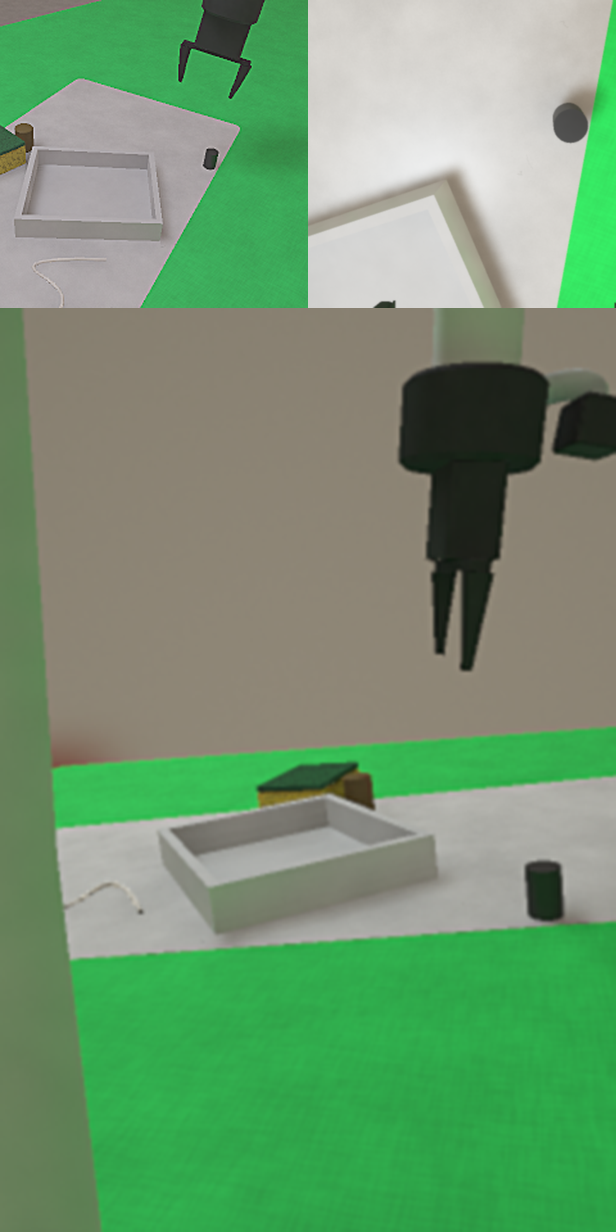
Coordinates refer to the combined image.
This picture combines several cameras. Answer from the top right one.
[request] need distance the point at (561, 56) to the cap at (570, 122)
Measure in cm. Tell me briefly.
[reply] approx 4.5 centimeters
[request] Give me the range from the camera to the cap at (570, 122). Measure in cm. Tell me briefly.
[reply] Maybe 19.9 centimeters.
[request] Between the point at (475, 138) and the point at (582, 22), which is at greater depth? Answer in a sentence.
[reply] I think the point at (475, 138).
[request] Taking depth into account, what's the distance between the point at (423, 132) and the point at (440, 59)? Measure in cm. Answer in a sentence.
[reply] It's about 4.8 centimeters.
